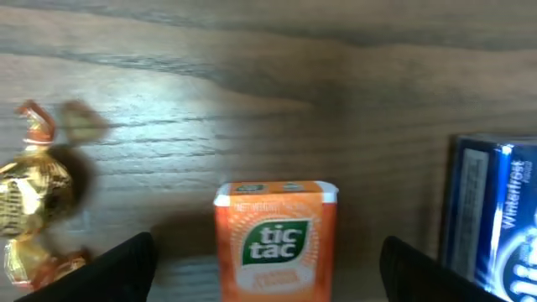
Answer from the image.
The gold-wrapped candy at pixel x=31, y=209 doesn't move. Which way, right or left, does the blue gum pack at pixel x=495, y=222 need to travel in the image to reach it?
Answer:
left
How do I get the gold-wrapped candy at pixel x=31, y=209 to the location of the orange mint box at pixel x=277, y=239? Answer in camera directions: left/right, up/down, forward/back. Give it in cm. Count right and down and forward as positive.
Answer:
(7.5, 1.0, 0.3)
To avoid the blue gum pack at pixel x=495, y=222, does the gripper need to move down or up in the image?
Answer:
down
